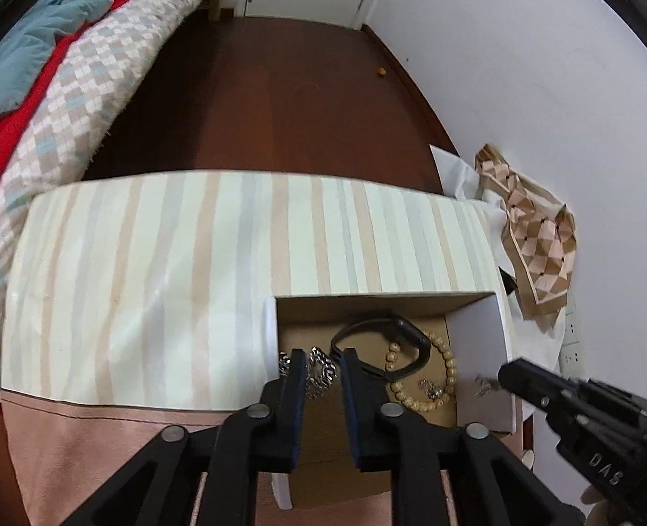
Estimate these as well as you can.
(1) closest to cam between the spot at pixel (183, 282) and the spot at pixel (428, 168)?
Solution: spot at pixel (183, 282)
(2) closest to cam between the spot at pixel (173, 368) and the spot at pixel (272, 323)?
Solution: spot at pixel (272, 323)
(3) closest to cam between the spot at pixel (379, 66) and the spot at pixel (279, 516)?
Solution: spot at pixel (279, 516)
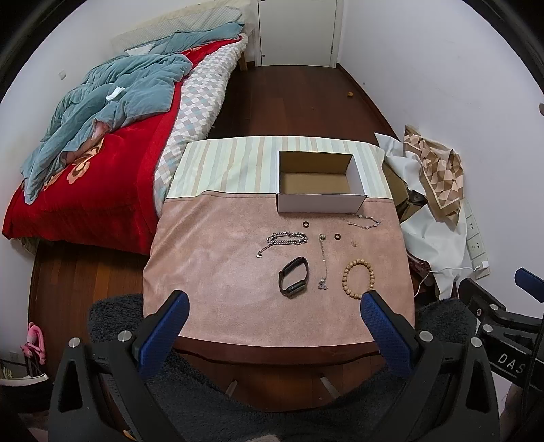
(4) closest to cam between the spot at pixel (361, 163) and the spot at pixel (260, 122)?
Solution: spot at pixel (361, 163)
(5) closest to cam between the spot at pixel (399, 130) and the spot at pixel (349, 398)?
Solution: spot at pixel (349, 398)
(6) closest to cam between the spot at pixel (141, 381) and the spot at pixel (214, 64)?
Solution: spot at pixel (141, 381)
